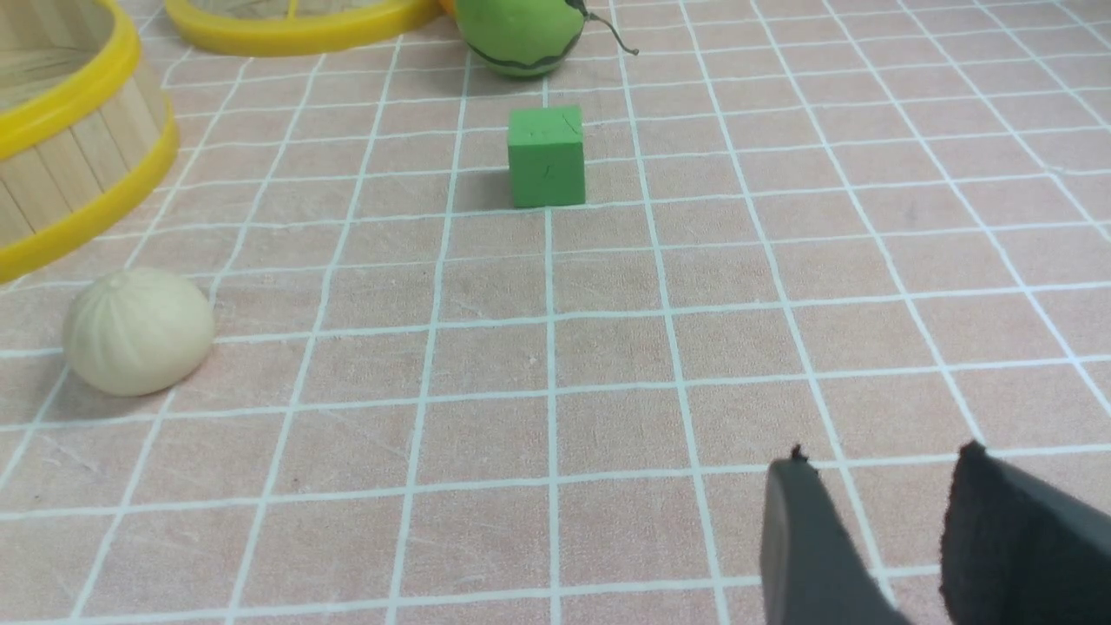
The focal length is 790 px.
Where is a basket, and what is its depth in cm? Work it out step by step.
Pixel: (233, 27)
Endpoints: (177, 28), (417, 28)
Span in pixels = 417 - 177 = 240 px
Real span ~ 16.2 cm
Depth = focal length * real span / span in pixels = 790 * 16.2 / 240 = 53.3 cm
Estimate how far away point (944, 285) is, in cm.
32.5
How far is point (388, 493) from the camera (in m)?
0.267
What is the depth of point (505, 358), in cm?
30.9
